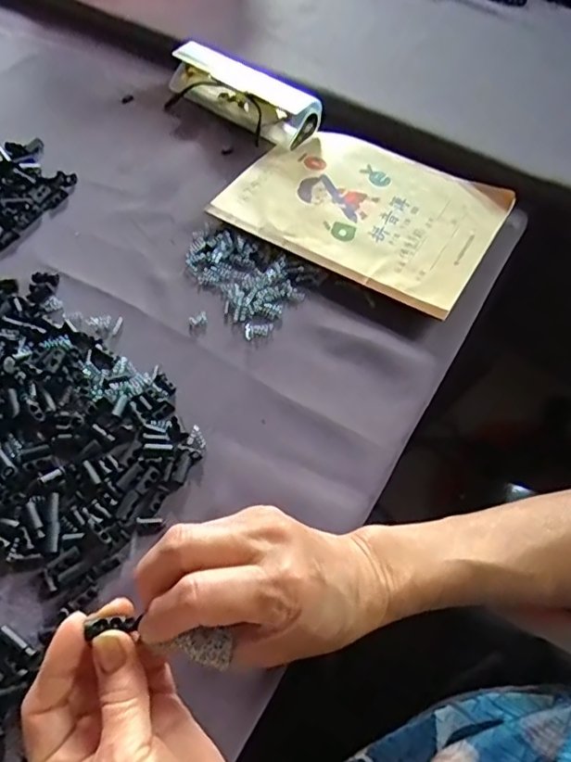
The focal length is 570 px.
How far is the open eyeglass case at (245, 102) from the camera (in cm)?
51.6
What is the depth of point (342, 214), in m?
0.455
